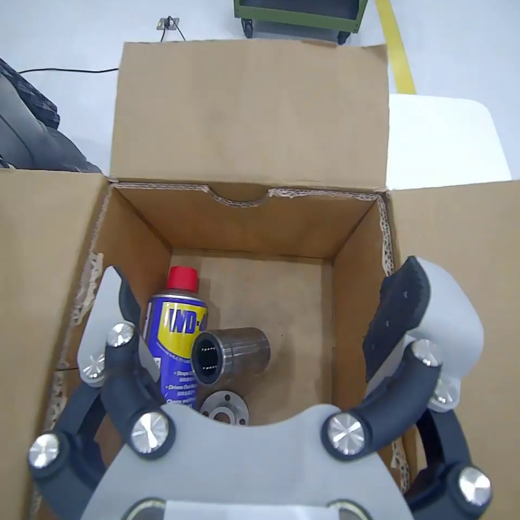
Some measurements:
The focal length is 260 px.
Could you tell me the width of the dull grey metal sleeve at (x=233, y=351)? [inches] 1.8 in
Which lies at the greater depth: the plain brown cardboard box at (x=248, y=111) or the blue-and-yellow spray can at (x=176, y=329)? the blue-and-yellow spray can
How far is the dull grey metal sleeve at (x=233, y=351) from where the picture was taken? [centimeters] 23.9 cm
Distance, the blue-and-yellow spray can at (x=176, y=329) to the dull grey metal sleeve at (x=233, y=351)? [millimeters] 63 mm
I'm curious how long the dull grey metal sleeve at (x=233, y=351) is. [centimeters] 8.4 cm
